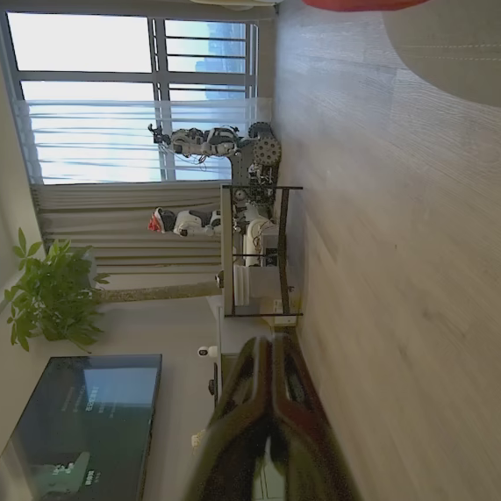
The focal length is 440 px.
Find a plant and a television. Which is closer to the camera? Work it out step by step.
Plant: at (54, 295), depth ≈ 345.2 cm
Television: at (67, 479), depth ≈ 226.9 cm
Depths: 226.9 < 345.2
Closer to the camera: television
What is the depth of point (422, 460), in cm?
109.3
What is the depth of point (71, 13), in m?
3.219
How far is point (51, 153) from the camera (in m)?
3.844
